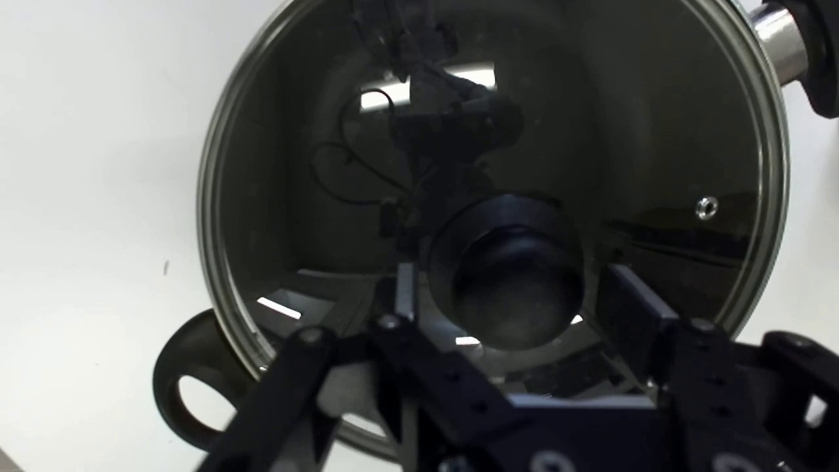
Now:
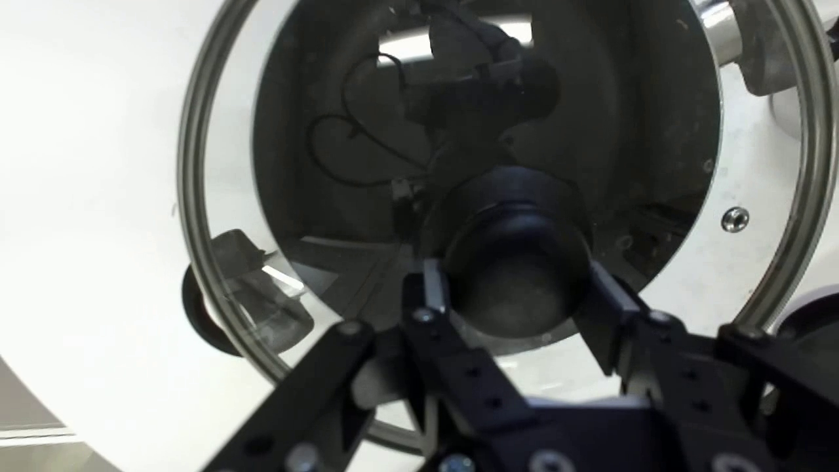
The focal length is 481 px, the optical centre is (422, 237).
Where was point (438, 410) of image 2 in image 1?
on the gripper
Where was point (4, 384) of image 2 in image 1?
hidden
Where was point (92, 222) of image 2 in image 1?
[69, 283]
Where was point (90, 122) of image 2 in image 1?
[62, 176]
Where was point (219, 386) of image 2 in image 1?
hidden
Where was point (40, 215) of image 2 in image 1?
[11, 277]
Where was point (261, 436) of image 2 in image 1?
on the gripper
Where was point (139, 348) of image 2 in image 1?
[127, 415]
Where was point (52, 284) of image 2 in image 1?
[29, 350]
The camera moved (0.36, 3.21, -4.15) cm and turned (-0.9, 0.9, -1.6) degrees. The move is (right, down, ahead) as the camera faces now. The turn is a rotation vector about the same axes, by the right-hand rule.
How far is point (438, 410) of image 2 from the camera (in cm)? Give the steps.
Match in image 1: it moves with the camera, so can't triangulate
Depth ~ 10.3 cm
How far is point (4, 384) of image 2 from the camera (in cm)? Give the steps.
Match in image 1: hidden, so can't triangulate
Depth ~ 105.4 cm
